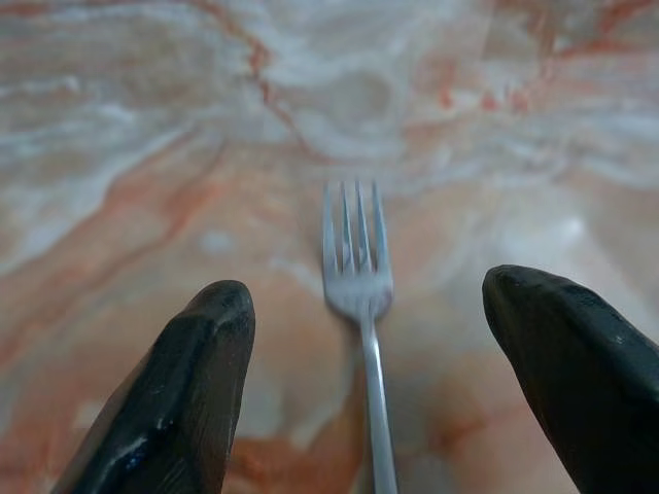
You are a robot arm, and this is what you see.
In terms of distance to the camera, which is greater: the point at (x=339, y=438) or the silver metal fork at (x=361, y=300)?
The silver metal fork at (x=361, y=300) lies farther out.

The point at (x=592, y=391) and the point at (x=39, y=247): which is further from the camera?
The point at (x=39, y=247) is more distant.

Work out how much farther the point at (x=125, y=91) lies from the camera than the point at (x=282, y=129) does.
That's about 0.032 m.

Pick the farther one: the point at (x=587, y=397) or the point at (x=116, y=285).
It would be the point at (x=116, y=285).

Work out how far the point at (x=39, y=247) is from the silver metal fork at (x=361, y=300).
Around 0.119 m, point to point.

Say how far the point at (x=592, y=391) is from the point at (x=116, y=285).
Roughly 0.135 m in a straight line.

